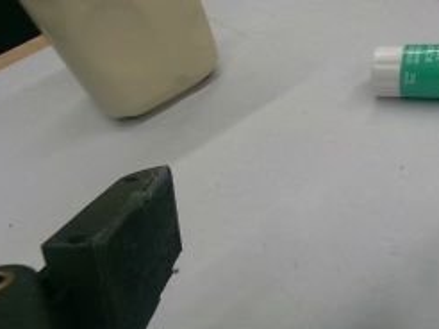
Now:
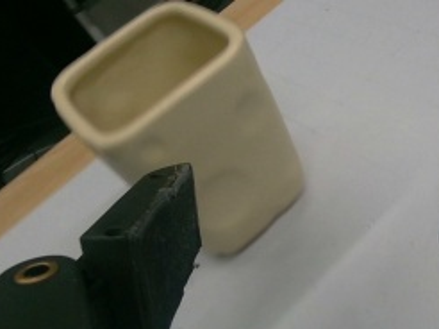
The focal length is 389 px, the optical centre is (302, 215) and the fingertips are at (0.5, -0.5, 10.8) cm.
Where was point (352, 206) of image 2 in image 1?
[259, 86]
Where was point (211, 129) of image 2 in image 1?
out of view
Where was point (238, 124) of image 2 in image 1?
out of view
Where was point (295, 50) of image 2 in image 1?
out of view
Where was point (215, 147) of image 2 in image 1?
out of view
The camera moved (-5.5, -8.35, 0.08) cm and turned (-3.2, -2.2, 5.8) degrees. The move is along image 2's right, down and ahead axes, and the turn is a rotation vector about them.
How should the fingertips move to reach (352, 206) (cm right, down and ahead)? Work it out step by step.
Match in image 1: (259, 86)
Lens distortion: small
Without the rotation = (259, 86) rotated by (3.2, 2.2, -5.8) degrees = (259, 66)
Shift in y = 66 - 206 = -140 px
Pixels from centre = 66 - 215 = -149 px
Depth = (focal length × move down - pixels from centre × move ahead) / shift = (389 × (-8.35) - (-149) × 0.08) / (-140) = (-3248.15 - (-11.92)) / (-140) = -3236.23 / (-140) = 23.1 cm
Right of the camera = (x - centre x) × depth / focal length = (352 - 302) × 23.1 / 389 = 3.0 cm
Down from the camera = (y - centre y) × depth / focal length = (206 - 215) × 23.1 / 389 = -0.5 cm
Offset = (right, down, depth) - fingertips = (3.0, -0.5, 23.1) - (0.5, -0.5, 10.8) = (2.5, 0.0, 12.3) cm
Is that point where the fingertips would close? no
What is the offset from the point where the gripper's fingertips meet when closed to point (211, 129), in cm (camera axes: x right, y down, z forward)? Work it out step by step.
Match in image 1: out of view, so can't triangulate
Estimated depth ≈ 17.3 cm
Right of the camera = (x - centre x) × depth / focal length = (211 - 302) × 17.3 / 389 = -4.0 cm
Down from the camera = (y - centre y) × depth / focal length = (129 - 215) × 17.3 / 389 = -3.8 cm
Offset = (right, down, depth) - fingertips = (-4.0, -3.8, 17.3) - (0.5, -0.5, 10.8) = (-4.5, -3.3, 6.5) cm
Is that point where the fingertips would close? no
